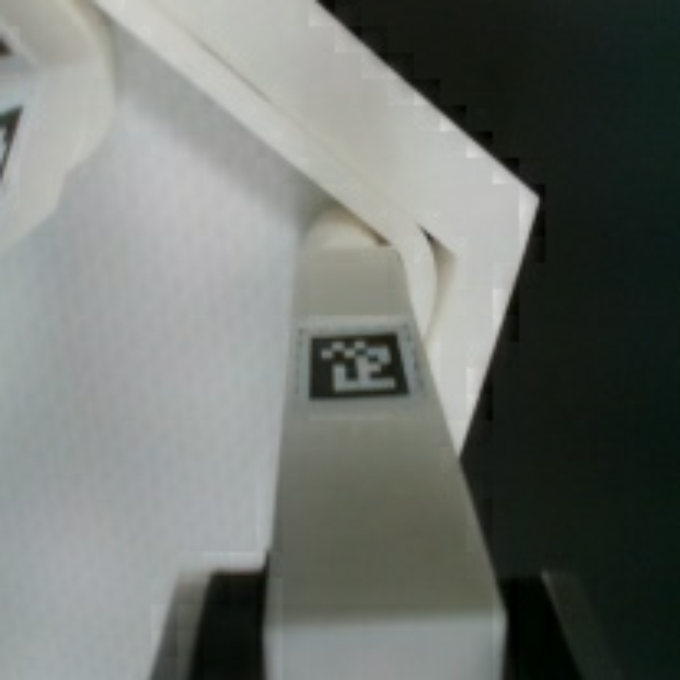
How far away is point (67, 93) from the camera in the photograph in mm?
141

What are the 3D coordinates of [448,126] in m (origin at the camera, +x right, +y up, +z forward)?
(0.034, 0.037, 0.161)

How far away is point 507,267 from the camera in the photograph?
16.8cm

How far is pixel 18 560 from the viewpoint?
204mm

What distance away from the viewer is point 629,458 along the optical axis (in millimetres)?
215

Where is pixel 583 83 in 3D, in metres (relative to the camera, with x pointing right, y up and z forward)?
(0.087, 0.052, 0.186)

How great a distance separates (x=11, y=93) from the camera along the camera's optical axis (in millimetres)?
115

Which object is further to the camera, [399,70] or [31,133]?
[399,70]

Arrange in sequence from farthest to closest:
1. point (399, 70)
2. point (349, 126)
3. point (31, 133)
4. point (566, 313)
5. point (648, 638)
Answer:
1. point (648, 638)
2. point (566, 313)
3. point (399, 70)
4. point (349, 126)
5. point (31, 133)

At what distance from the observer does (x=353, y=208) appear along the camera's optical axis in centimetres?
16.6

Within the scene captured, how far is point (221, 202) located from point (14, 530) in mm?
110

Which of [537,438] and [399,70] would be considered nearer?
[399,70]

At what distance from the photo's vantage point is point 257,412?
199 millimetres

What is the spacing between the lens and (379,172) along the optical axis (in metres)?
0.164

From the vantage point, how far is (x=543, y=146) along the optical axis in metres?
0.189

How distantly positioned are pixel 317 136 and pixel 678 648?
212 mm

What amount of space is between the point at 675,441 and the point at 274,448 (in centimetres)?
16.5

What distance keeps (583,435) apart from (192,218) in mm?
161

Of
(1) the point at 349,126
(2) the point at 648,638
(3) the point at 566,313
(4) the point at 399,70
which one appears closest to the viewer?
(1) the point at 349,126

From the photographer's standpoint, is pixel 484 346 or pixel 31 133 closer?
pixel 31 133

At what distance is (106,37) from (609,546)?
0.223 m

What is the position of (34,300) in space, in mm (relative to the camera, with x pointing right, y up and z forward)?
(-109, 8, 187)

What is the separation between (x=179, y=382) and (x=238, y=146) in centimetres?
5.5
